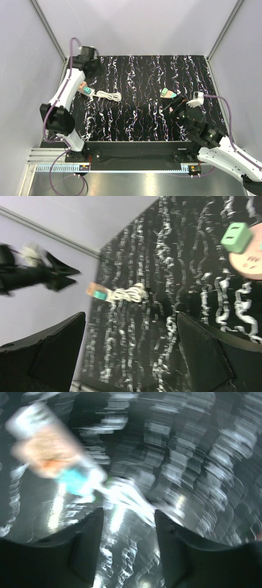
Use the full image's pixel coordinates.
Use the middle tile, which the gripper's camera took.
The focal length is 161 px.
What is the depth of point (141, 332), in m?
0.495
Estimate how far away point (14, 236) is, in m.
0.763
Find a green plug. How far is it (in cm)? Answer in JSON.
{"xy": [237, 236], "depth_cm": 27.0}
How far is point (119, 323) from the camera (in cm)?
59.7
